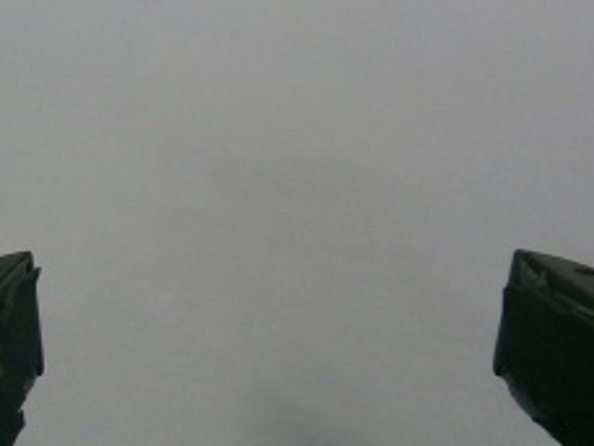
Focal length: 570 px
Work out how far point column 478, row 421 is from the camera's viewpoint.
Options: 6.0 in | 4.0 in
6.0 in
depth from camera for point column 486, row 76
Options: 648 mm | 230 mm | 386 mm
230 mm
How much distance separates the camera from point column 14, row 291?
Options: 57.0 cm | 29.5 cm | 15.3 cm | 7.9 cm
7.9 cm
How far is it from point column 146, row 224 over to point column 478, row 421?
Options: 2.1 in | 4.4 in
4.4 in
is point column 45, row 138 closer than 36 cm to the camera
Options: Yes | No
Yes
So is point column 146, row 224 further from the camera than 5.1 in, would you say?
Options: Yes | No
Yes
